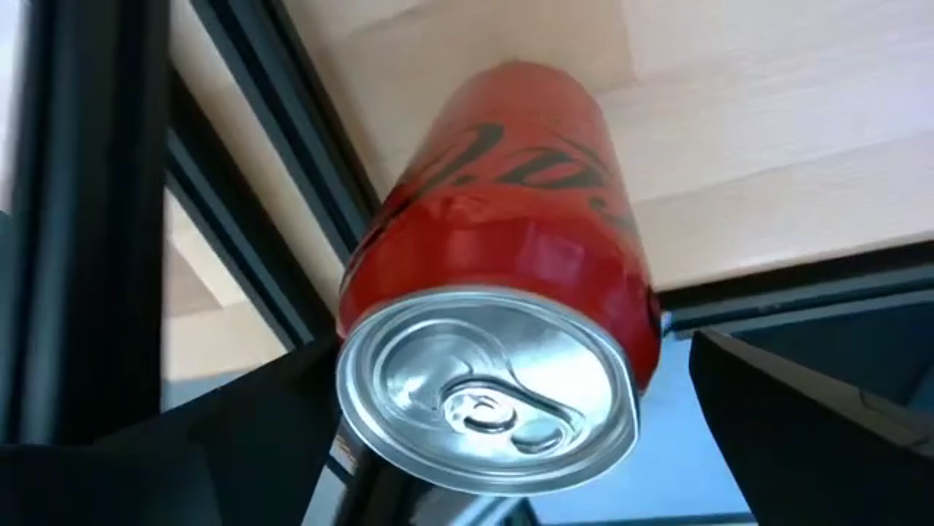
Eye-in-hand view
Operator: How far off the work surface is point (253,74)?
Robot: 18 millimetres.
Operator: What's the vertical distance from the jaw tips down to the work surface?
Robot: 104 millimetres.
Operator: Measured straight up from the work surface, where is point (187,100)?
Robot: 0 millimetres.
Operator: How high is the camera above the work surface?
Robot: 183 millimetres.
